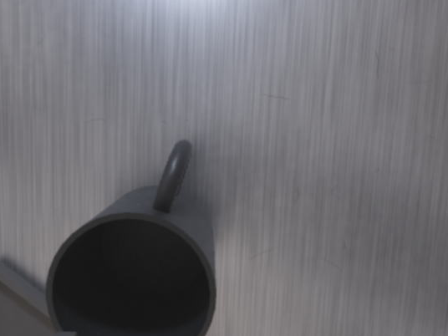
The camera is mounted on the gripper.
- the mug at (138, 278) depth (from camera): 10.7 in
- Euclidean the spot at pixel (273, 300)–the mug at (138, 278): 3.9 in
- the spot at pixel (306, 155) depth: 10.7 in
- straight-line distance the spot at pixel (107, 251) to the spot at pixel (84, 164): 2.5 in
